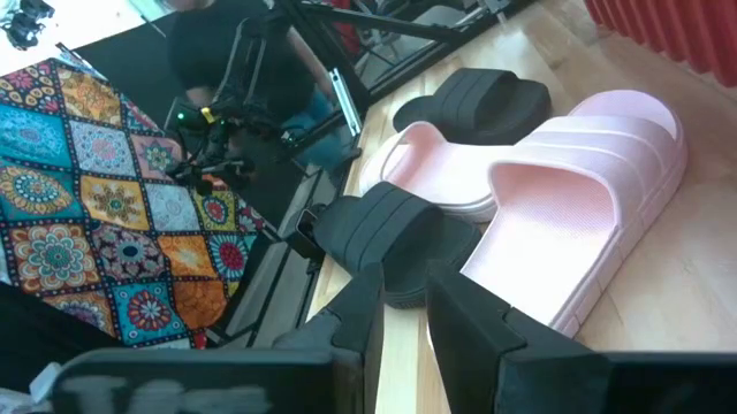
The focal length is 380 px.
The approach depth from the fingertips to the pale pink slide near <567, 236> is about 0.121 m.
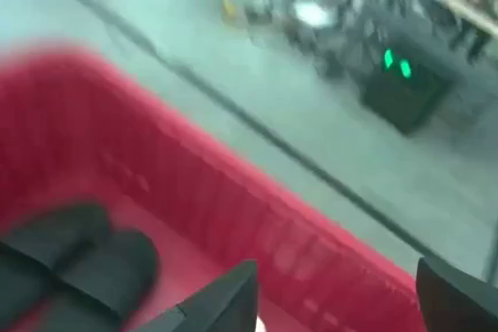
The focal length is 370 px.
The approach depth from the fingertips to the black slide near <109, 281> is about 0.281 m.
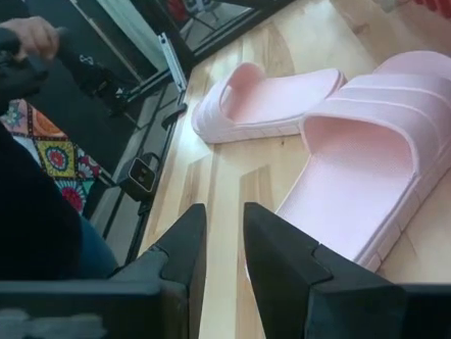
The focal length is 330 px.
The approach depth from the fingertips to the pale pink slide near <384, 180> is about 0.114 m.
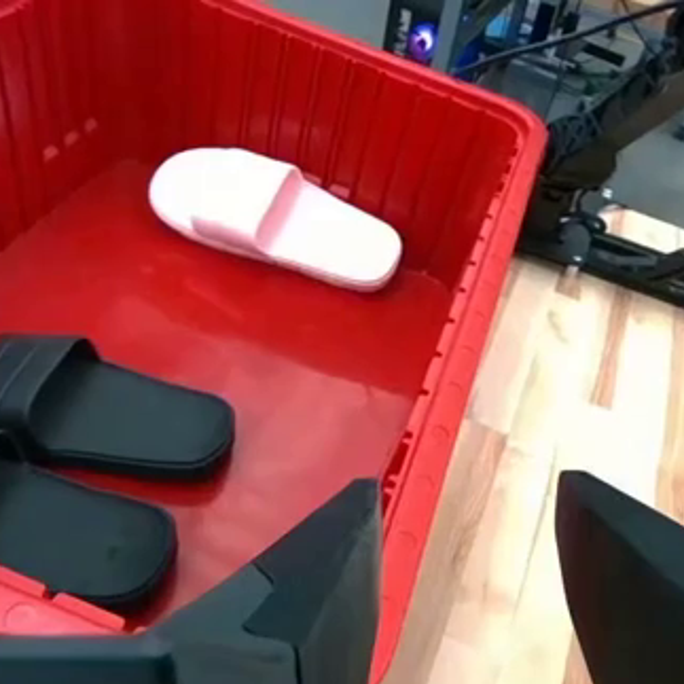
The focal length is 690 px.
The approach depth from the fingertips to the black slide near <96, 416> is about 0.357 m.
